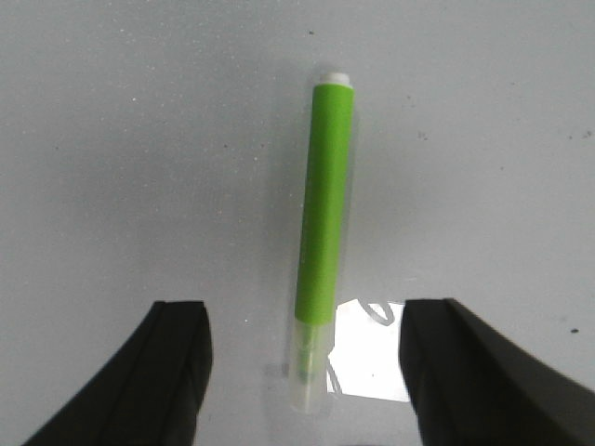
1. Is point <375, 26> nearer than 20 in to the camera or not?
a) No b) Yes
b) Yes
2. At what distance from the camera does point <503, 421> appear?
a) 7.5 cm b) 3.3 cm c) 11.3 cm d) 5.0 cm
a) 7.5 cm
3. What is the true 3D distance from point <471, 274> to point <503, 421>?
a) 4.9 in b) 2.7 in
a) 4.9 in
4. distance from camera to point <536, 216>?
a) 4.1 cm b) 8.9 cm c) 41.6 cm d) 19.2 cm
d) 19.2 cm
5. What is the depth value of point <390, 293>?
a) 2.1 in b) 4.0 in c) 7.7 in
c) 7.7 in
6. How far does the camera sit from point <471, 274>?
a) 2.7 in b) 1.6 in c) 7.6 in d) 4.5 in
c) 7.6 in
